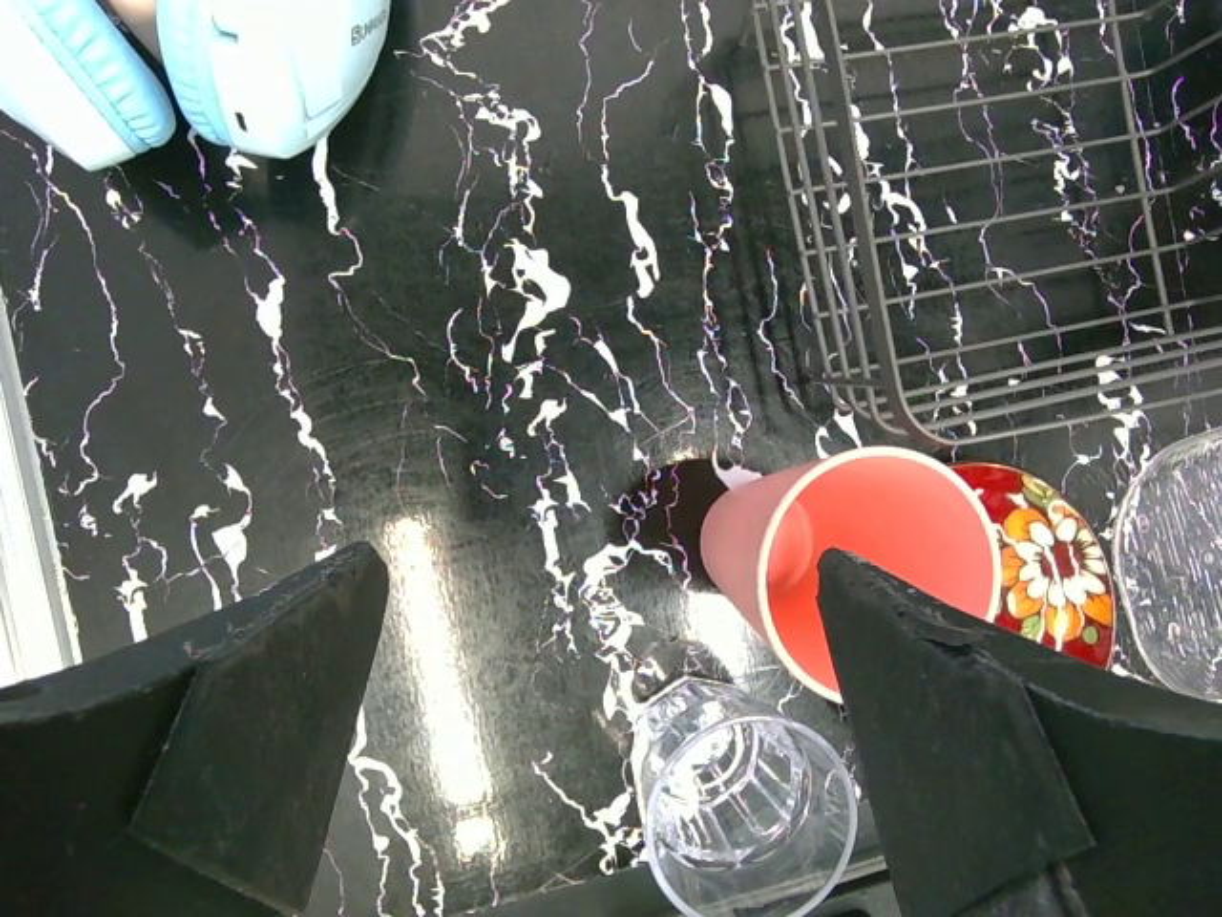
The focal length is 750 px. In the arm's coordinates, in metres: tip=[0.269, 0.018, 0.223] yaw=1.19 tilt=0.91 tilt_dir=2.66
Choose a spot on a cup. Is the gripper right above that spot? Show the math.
Cup: at (884, 505)
Spot straight below the gripper: (550, 522)
Error right in the image ~ 0.126 m
Error up in the image ~ 0.011 m
Image right, in the arm's axes = (cos(yaw), sin(yaw)) = (cos(1.19), sin(1.19)) = (0.372, 0.928)
Image up, in the arm's axes = (-sin(yaw), cos(yaw)) = (-0.928, 0.372)
Move = error right * image right + error up * image up = 0.126 * (0.372, 0.928) + 0.011 * (-0.928, 0.372) = (0.037, 0.121) m
New position = tip + move = (0.269, 0.018) + (0.037, 0.121) = (0.306, 0.139) m
Distance to move = sqrt(0.037**2 + 0.121**2) = 0.127 m
Lined up (within 0.02 m)? 0.127 >= 0.02, so no
